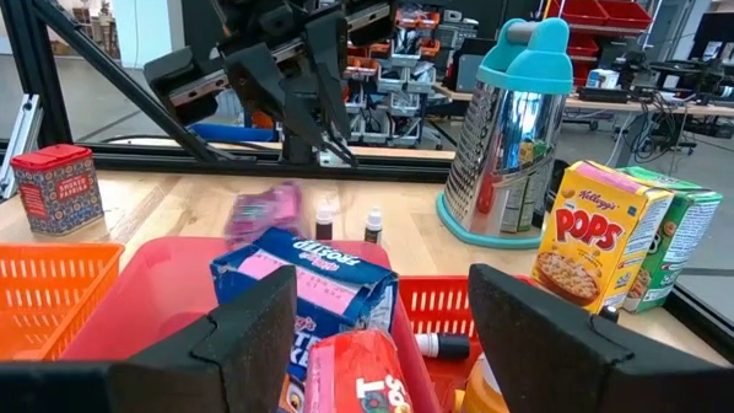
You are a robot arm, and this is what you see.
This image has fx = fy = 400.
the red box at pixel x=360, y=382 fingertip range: 1.3 in
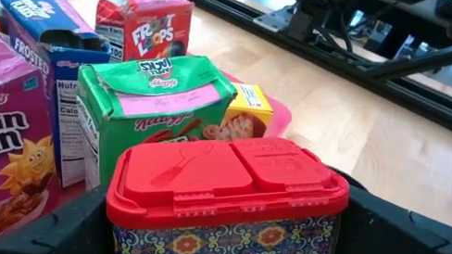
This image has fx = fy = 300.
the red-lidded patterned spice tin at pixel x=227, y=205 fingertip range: 1.5 in
